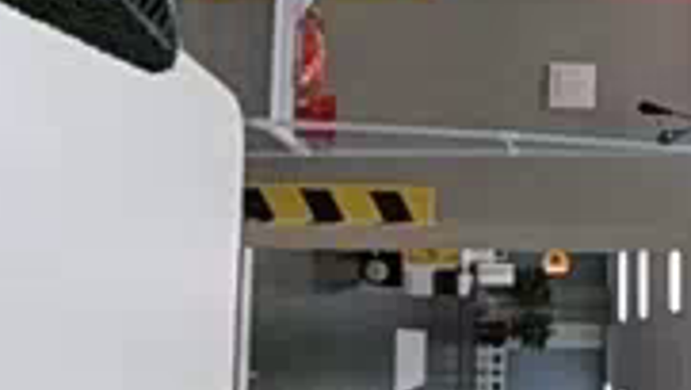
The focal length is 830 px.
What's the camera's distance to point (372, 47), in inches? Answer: Its depth is about 91.5 in.
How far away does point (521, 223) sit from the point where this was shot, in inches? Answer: The camera is 88.8 in from point (521, 223).
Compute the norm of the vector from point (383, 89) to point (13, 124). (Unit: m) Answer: My estimate is 1.899 m.
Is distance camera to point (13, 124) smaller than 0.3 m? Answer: No
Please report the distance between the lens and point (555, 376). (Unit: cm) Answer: Depth: 864.0 cm.
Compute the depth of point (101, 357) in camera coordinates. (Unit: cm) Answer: 49.7 cm or so.
